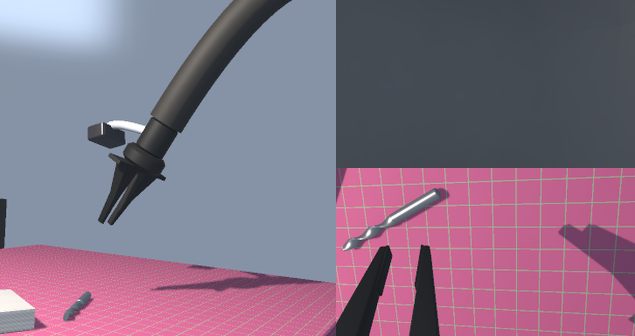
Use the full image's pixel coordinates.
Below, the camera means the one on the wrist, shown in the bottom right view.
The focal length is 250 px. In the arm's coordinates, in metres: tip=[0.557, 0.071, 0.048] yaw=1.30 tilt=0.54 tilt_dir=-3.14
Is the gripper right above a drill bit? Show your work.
Drill bit: at (394, 218)
Going straight down, the gripper lands at: (450, 210)
Gap right in the image ≈ -0.054 m
Gap up in the image ≈ -0.007 m
Image right, in the arm's axes = (cos(yaw), sin(yaw)) = (cos(1.30), sin(1.30)) = (0.267, 0.964)
Image up, in the arm's axes = (-sin(yaw), cos(yaw)) = (-0.964, 0.267)
Move = gap right × image right + gap up × image up = -0.054 × (0.267, 0.964) + (-0.007) × (-0.964, 0.267) = (-0.008, -0.054) m
Goal = tip + move = (0.557, 0.071) + (-0.008, -0.054) = (0.549, 0.017) m
Length of the move = √((-0.008)² + (-0.054)²) = 0.055 m
Lined up (within 0.02 m)? 0.055 ≥ 0.02, so no
